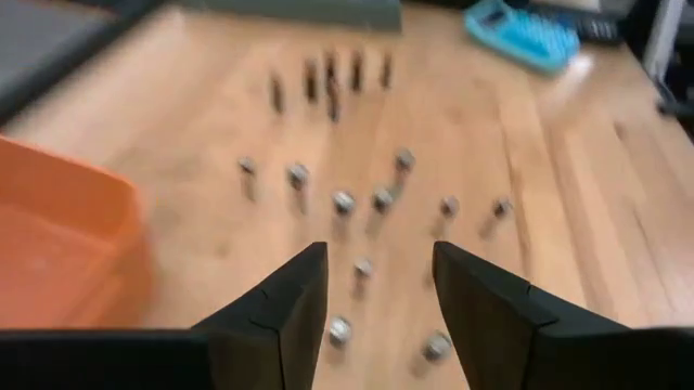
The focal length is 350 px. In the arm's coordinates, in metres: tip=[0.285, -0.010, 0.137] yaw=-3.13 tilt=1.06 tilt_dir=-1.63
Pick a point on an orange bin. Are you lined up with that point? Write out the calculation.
Orange bin: pixel (76, 259)
Where the gripper would land if lowered straight down: (341, 380)
Gap right in the picture ≈ -0.192 m
Gap up in the picture ≈ 0.073 m
Picture right, in the arm's axes = (cos(yaw), sin(yaw)) = (cos(-3.13), sin(-3.13)) = (-1.000, -0.012)
Picture up, in the arm's axes = (-sin(yaw), cos(yaw)) = (0.012, -1.000)
Move = gap right × picture right + gap up × picture up = -0.192 × (-1.000, -0.012) + 0.073 × (0.012, -1.000) = (0.193, -0.071) m
Target = tip + move = (0.285, -0.010) + (0.193, -0.071) = (0.478, -0.081) m
Distance to move = √(0.193² + (-0.071)²) = 0.206 m
Lined up (within 0.02 m)? 0.206 ≥ 0.02, so no
